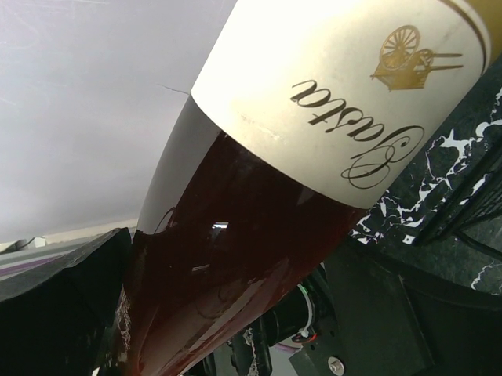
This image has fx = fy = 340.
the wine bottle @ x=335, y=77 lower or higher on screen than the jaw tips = higher
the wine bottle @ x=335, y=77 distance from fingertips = 9 centimetres
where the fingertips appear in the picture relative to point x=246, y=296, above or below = above
